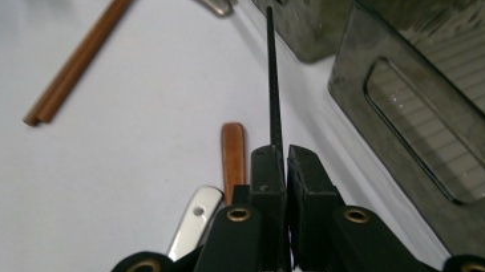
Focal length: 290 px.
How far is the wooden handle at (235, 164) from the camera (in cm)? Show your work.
True span ≈ 1.4 cm
Endpoints: (223, 164), (245, 164)
Apparent span = 245 − 223 = 22 px
Distance = focal length × true span ÷ apparent span = 290 × 1.4 ÷ 22 = 18.5 cm
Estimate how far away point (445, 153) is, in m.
0.14
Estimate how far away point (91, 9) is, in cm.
28.1
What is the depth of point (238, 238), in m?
0.06
